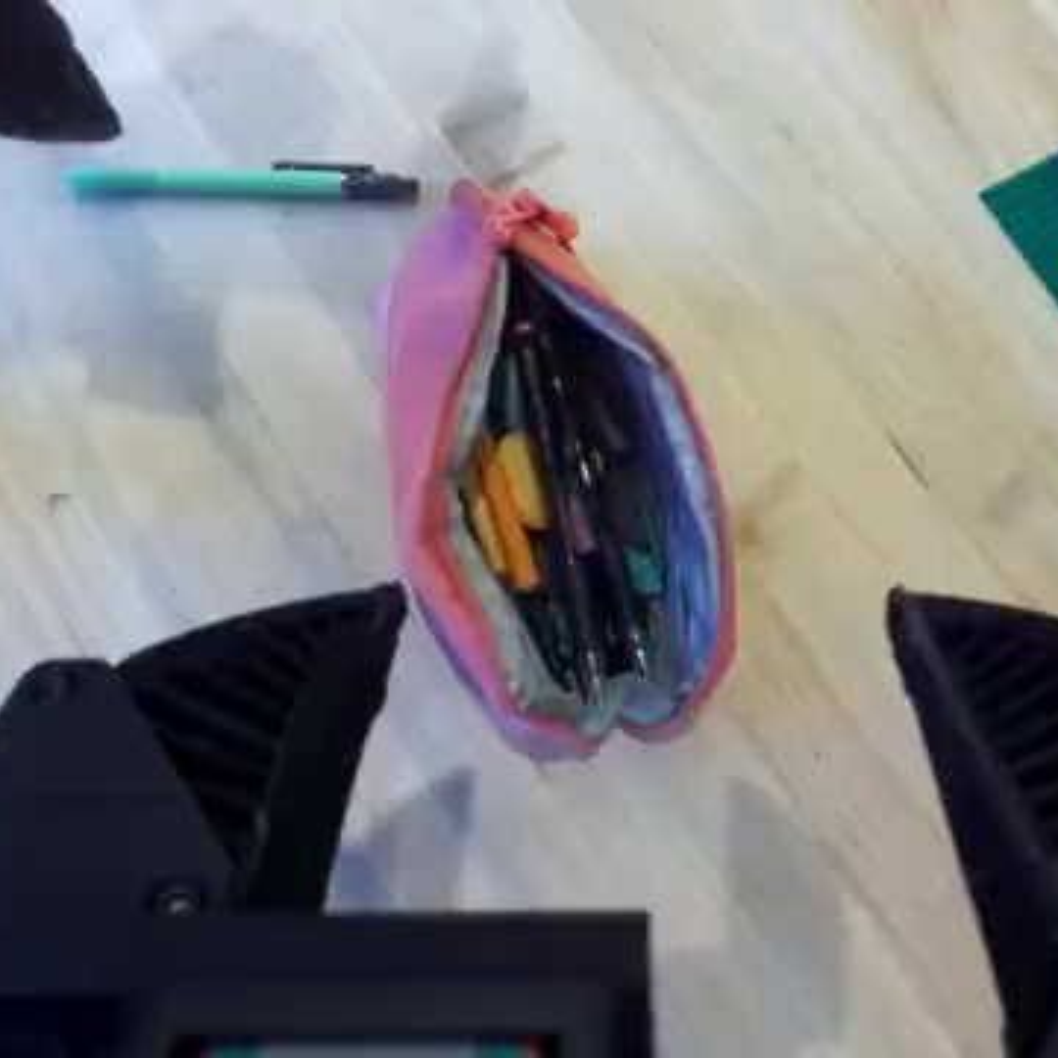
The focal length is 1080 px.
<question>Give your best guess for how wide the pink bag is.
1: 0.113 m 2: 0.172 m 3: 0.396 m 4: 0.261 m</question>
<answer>1</answer>
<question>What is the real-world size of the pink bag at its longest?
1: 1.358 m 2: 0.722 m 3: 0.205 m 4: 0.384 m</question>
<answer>3</answer>
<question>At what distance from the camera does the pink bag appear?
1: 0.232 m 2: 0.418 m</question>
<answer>2</answer>
